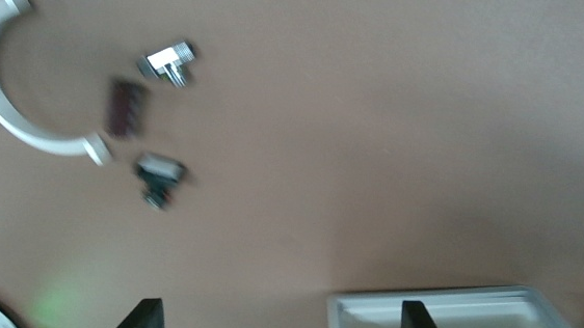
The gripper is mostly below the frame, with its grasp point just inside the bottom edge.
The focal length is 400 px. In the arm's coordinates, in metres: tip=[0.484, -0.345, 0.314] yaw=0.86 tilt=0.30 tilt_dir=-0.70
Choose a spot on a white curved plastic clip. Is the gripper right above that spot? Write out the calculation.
White curved plastic clip: at (0, 9)
Spot straight below the gripper: (296, 118)
Error right in the picture ≈ -0.291 m
Error up in the picture ≈ 0.123 m
Picture right, in the arm's axes = (cos(yaw), sin(yaw)) = (cos(0.86), sin(0.86)) = (0.652, 0.758)
Picture up, in the arm's axes = (-sin(yaw), cos(yaw)) = (-0.758, 0.652)
Move = error right × picture right + error up × picture up = -0.291 × (0.652, 0.758) + 0.123 × (-0.758, 0.652) = (-0.283, -0.140) m
Target = tip + move = (0.484, -0.345) + (-0.283, -0.140) = (0.201, -0.485) m
Length of the move = √((-0.283)² + (-0.140)²) = 0.316 m
Lined up (within 0.02 m)? 0.316 ≥ 0.02, so no
